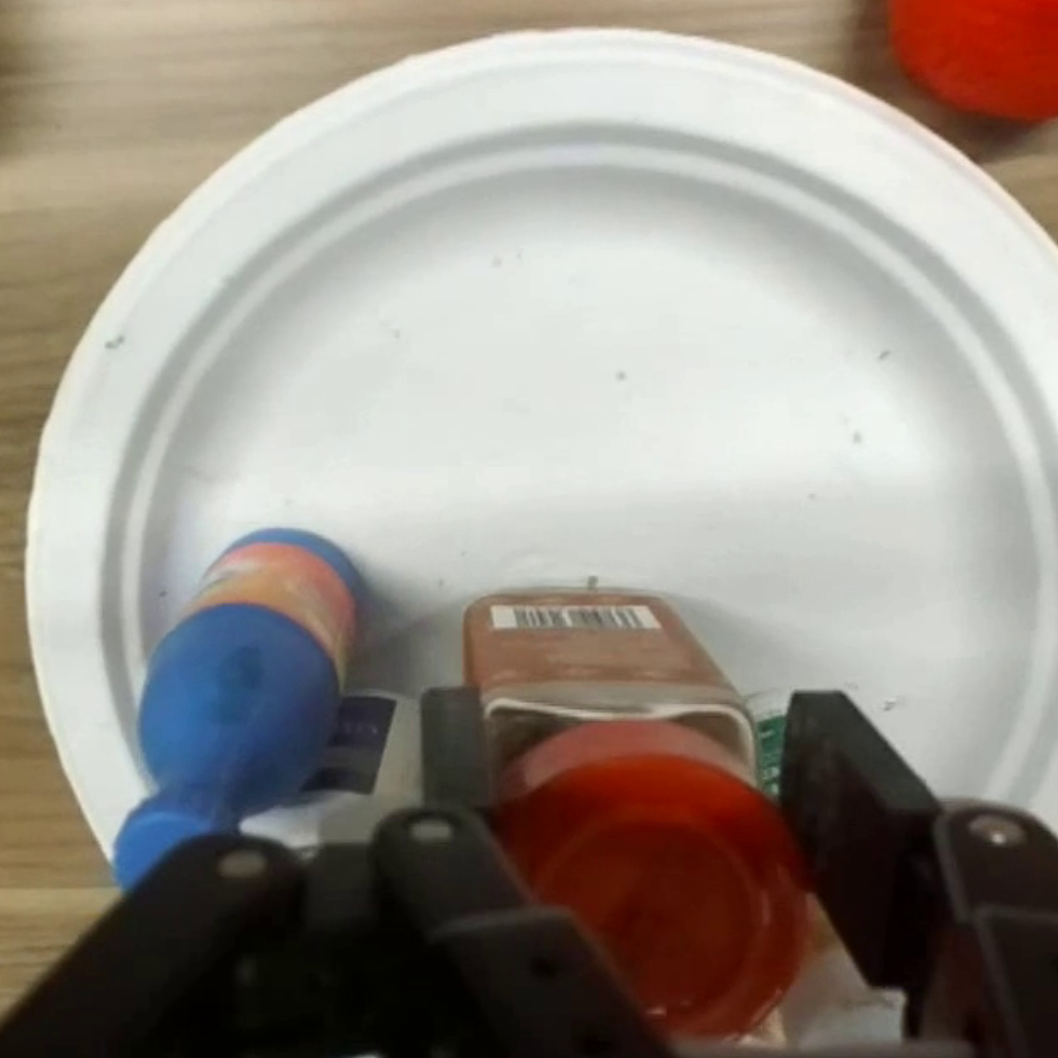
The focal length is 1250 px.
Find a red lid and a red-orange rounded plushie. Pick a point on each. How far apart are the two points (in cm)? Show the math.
Red lid: at (646, 840), depth: about 15.3 cm
Red-orange rounded plushie: at (1026, 45), depth: about 18.9 cm
Gap across the image: about 13.0 cm
Depth gap = 18.9 - 15.3 = 3.6 cm
Straight-line distance = sqrt(gap across the image^2 + depth gap^2) = sqrt(13.0^2 + 3.6^2) = 13.5 cm
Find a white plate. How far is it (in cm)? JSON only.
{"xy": [592, 313], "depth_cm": 24.3}
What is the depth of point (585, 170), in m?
0.23
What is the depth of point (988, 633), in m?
0.25
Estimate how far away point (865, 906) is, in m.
0.14
